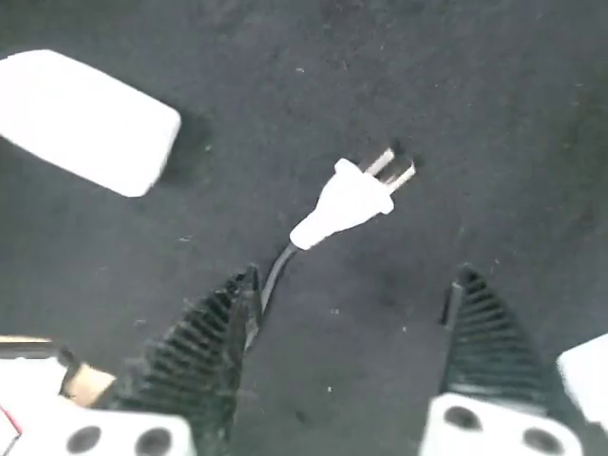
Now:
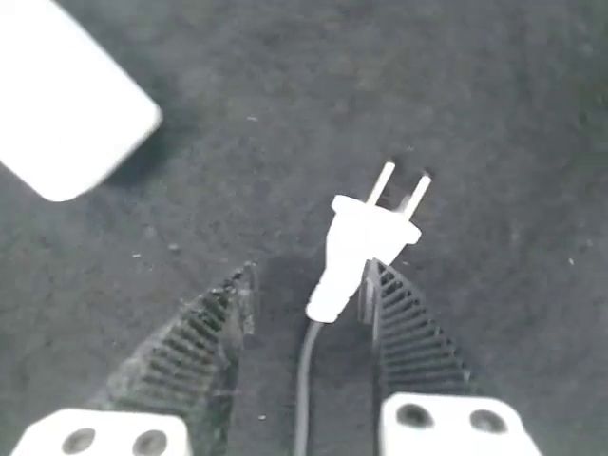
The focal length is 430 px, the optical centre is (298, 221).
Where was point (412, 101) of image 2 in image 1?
[425, 102]
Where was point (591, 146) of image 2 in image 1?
[541, 180]
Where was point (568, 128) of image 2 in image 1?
[530, 161]
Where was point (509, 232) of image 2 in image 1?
[458, 223]
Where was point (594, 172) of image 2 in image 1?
[535, 200]
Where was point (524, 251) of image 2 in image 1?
[463, 240]
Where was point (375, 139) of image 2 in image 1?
[387, 121]
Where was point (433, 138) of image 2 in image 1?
[430, 135]
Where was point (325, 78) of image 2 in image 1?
[367, 61]
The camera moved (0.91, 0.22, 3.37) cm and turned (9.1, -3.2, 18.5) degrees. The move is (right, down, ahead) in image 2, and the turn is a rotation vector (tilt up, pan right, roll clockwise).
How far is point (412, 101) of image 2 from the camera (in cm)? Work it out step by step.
In image 1: (425, 102)
Lens distortion: small
Corrected for the turn = (425, 102) rotated by (-9.1, 3.2, -18.5) degrees = (413, 134)
Disparity in y = 134 - 101 = 33 px
Pixels from centre = 134 - 221 = -87 px
Depth = (focal length * move down - pixels from centre * move ahead) / disparity = (430 * 0.22 - (-87) * 3.37) / 33 = (94.6 - (-293.19)) / 33 = 387.79 / 33 = 11.8 cm
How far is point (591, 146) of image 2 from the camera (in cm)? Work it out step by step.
In image 1: (541, 180)
Lens distortion: small
Corrected for the turn = (541, 180) rotated by (-9.1, 3.2, -18.5) degrees = (554, 167)
Disparity in x = 554 - 591 = -37 px
Pixels from centre = 554 - 298 = 256 px
Depth = (focal length * move right - pixels from centre * move ahead) / disparity = (430 * 0.91 - 256 * 3.37) / (-37) = (391.3 - 862.72) / (-37) = -471.42 / (-37) = 12.7 cm
